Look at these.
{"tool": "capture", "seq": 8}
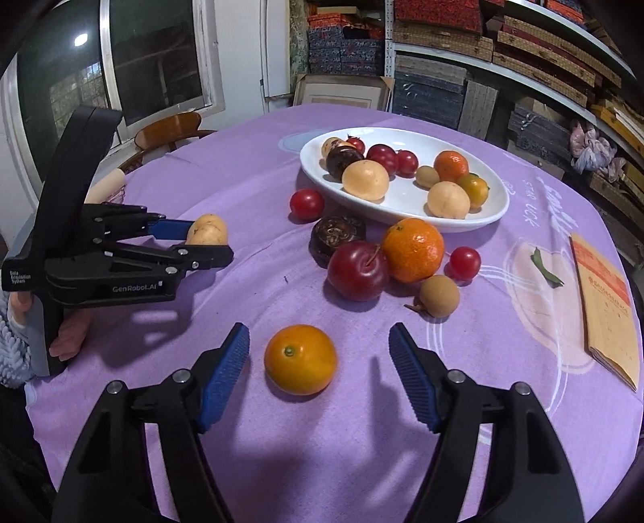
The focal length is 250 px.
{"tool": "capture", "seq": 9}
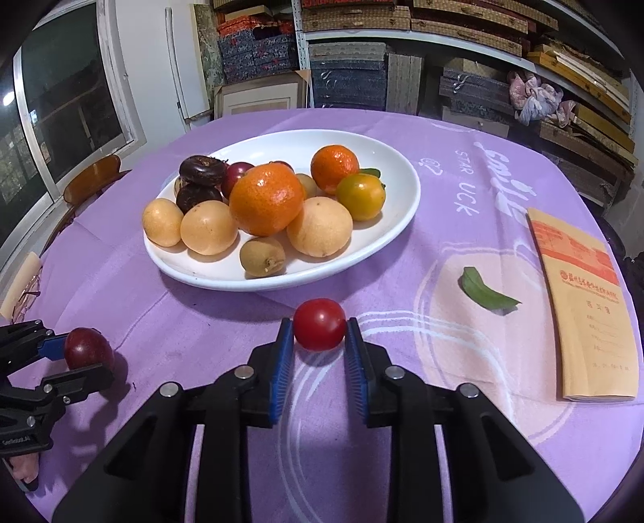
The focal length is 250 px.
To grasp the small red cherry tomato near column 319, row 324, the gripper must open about 27 mm.
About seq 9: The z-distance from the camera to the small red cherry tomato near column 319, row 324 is 116 mm.
